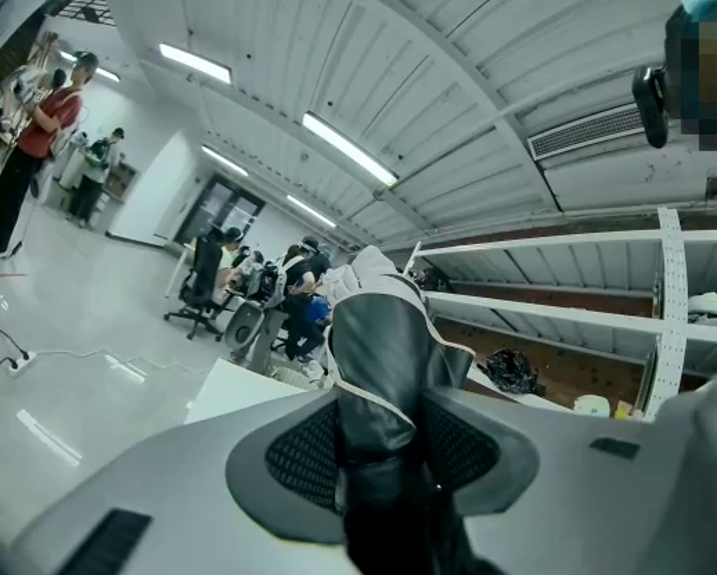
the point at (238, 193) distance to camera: 461.6 centimeters.
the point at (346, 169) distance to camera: 268.1 centimeters.
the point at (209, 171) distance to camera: 425.0 centimeters.
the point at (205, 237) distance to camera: 182.0 centimeters.
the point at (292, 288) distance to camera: 188.7 centimeters.
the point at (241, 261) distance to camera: 299.5 centimeters.
